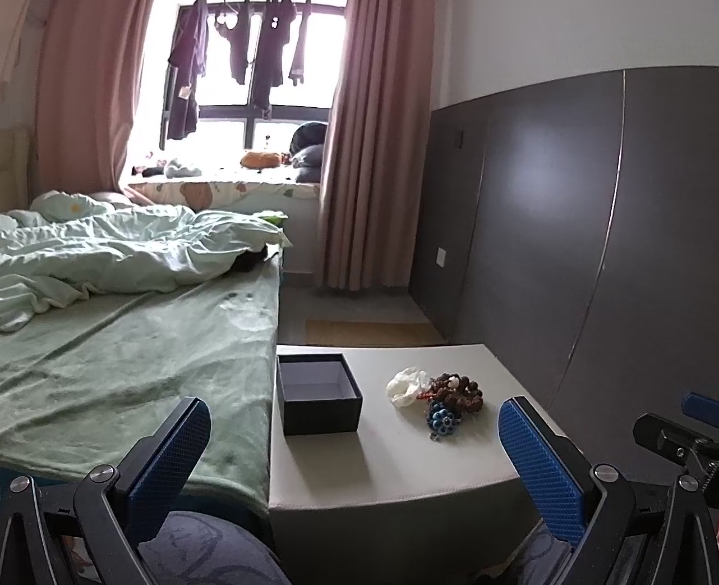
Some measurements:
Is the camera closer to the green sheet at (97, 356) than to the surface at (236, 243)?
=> yes
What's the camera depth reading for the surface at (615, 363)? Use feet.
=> 2.2ft
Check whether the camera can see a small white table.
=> yes
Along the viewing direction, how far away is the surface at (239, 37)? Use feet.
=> 6.0ft
